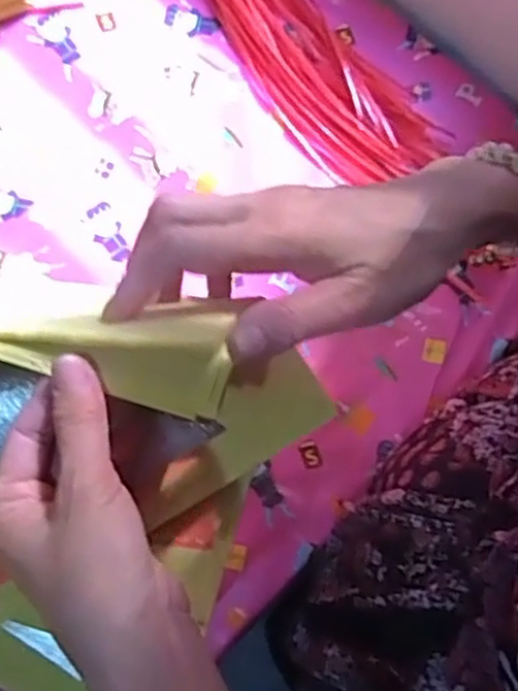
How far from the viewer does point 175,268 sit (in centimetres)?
30.2

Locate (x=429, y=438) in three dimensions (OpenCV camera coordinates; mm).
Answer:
(116, 66, 512)

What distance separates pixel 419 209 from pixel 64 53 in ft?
1.724

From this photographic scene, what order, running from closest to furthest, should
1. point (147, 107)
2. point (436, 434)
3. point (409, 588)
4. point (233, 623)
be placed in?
1. point (409, 588)
2. point (436, 434)
3. point (233, 623)
4. point (147, 107)

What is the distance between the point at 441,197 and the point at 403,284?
42mm

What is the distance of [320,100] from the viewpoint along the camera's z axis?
701mm

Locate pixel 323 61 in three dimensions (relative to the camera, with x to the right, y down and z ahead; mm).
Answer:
(57, -261, 708)

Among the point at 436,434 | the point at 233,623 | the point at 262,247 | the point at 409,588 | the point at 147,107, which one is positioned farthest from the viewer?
the point at 147,107

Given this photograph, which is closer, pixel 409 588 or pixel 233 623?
pixel 409 588

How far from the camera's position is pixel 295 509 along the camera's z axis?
24.66 inches

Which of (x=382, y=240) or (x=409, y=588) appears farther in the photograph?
(x=409, y=588)

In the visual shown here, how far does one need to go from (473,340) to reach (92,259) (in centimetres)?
35.0

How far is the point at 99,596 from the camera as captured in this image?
0.839 ft

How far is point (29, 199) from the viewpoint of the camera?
68.1cm

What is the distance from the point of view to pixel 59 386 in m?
0.294

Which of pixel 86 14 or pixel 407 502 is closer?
pixel 407 502

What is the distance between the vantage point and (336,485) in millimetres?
631

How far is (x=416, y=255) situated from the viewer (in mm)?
310

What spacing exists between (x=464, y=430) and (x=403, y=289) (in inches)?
7.78

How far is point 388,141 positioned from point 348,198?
15.72 inches

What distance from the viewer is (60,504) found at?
0.884ft

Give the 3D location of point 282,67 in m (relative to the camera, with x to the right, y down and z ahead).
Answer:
(0.019, -0.255, 0.704)

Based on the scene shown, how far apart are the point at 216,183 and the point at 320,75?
0.138 m
